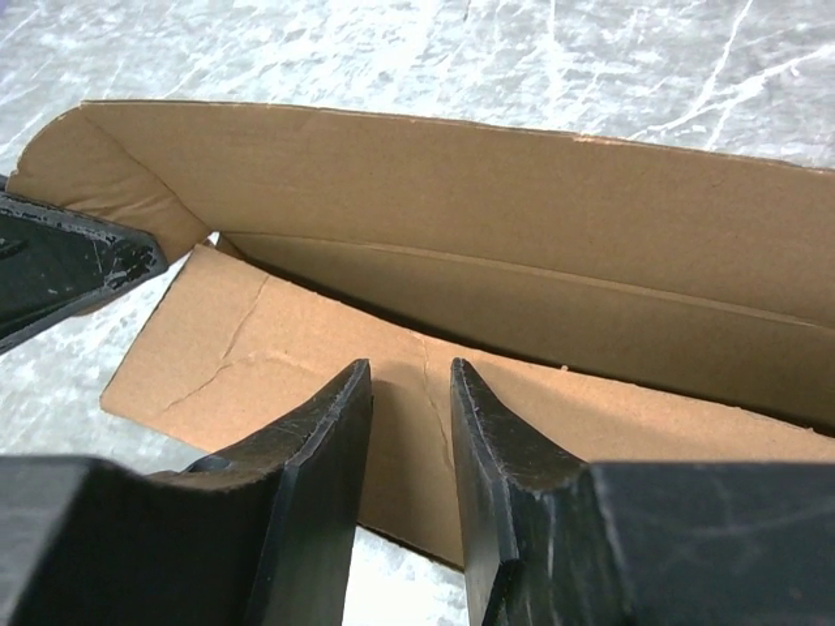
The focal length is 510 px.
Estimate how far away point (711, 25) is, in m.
0.396
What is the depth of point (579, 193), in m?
0.132
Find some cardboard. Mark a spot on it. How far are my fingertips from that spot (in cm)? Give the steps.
Where the fingertips would meet: at (409, 374), depth ≈ 14.9 cm
Cardboard: at (654, 266), depth ≈ 15.0 cm
Ahead = object depth - fingertip depth = 15.0 - 14.9 = 0.1 cm
Right of the fingertips ≈ 7.2 cm
Down from the fingertips ≈ -3.1 cm
Distance = √(ahead² + right² + down²) = √(0.1² + 7.2² + (-3.1)²) = 7.8 cm
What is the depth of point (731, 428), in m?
0.132
